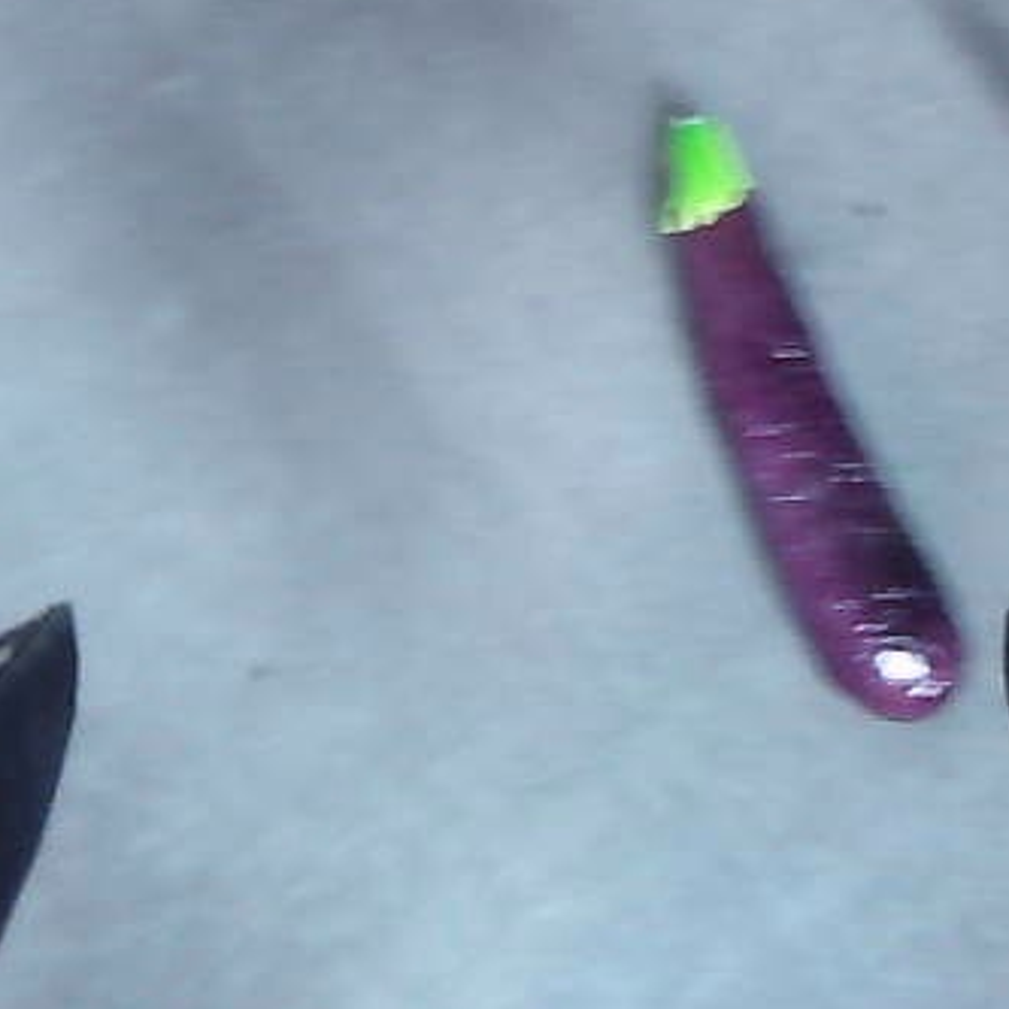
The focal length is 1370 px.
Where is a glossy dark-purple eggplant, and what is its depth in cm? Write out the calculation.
Location: (807, 446)
Edges: (655, 144), (918, 716)
Size in pixels = sqrt((918 - 655)^2 + (716 - 144)^2) = 630 px
True size: about 17.8 cm
Distance = focal length * true size / size in pixels = 1370 * 17.8 / 630 = 38.7 cm
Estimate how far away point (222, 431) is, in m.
0.400
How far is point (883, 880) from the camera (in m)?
0.378
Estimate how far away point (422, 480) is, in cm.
39.7
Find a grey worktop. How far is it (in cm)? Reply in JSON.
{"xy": [162, 249], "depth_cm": 40.9}
